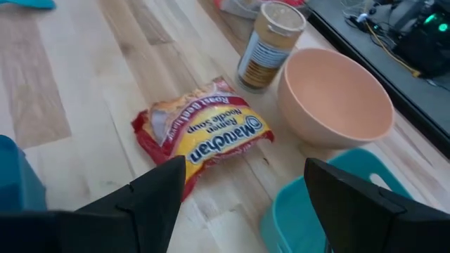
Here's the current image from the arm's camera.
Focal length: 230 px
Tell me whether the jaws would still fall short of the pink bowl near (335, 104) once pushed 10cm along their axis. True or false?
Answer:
true
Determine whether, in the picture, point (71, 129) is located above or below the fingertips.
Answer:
above
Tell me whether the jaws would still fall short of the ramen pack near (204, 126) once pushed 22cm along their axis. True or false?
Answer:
false
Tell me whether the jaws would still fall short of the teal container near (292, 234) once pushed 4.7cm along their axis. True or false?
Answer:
true
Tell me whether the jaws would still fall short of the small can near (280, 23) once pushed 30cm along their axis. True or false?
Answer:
false
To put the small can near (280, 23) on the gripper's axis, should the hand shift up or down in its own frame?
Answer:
up
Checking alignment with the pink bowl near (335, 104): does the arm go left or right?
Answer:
right
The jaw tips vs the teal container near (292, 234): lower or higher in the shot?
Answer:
higher
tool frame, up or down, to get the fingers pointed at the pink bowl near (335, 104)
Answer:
down
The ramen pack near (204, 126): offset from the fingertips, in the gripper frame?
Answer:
3cm left, then 2cm down, then 11cm forward
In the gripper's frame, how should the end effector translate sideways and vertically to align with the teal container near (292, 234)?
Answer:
6cm right, then 14cm down
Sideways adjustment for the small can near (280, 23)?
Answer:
6cm right
